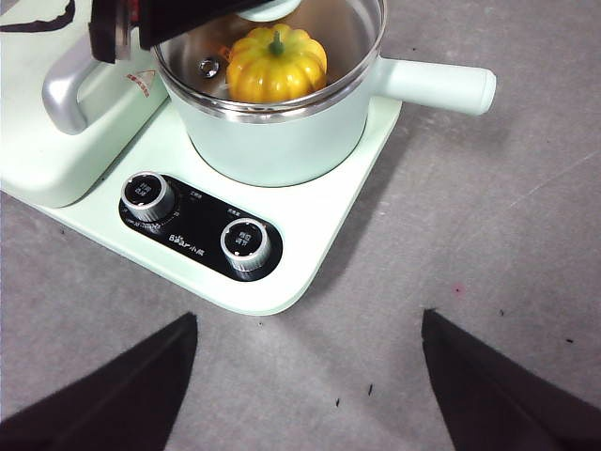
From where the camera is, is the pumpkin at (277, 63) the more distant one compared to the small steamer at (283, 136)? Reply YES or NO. YES.
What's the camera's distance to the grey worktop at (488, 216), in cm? I'd estimate 37.7 cm.
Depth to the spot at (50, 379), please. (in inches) 12.9 in, roughly.
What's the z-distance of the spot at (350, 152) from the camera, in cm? Around 34.6 cm.
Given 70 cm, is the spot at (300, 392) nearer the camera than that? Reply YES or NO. YES.
